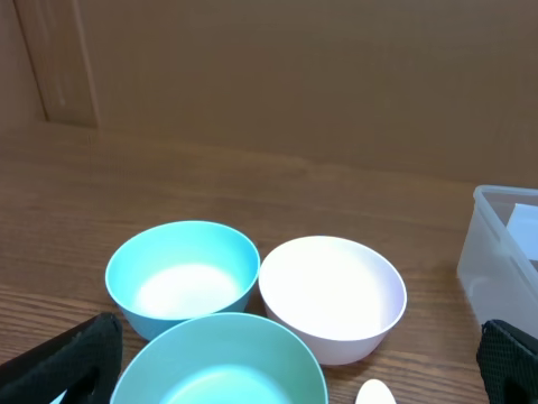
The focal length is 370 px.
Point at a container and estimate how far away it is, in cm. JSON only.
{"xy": [333, 292], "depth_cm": 34.2}
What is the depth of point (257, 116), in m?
0.595
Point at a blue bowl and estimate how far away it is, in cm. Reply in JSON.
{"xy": [229, 358], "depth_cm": 25.8}
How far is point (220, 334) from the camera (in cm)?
25.3
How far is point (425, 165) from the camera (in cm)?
60.2
